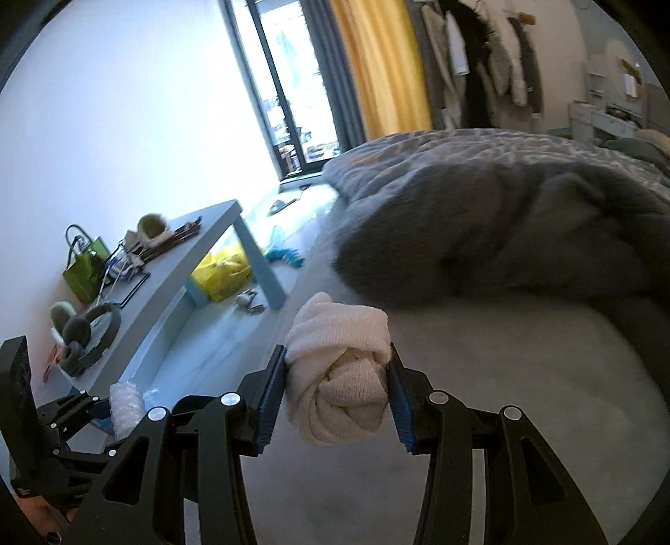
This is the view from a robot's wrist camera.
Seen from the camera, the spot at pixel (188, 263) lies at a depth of 56 centimeters.
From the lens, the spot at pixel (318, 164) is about 215 centimeters away.
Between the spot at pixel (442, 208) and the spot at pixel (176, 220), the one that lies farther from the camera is the spot at pixel (176, 220).
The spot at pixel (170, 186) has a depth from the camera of 107 centimeters.
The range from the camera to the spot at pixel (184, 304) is 112 centimeters.
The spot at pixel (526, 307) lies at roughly 25 centimeters from the camera.
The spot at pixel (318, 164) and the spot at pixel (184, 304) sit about 168 centimeters from each other.
